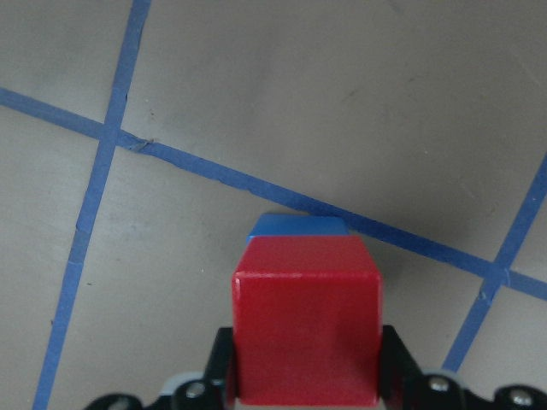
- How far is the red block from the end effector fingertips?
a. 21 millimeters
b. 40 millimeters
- b
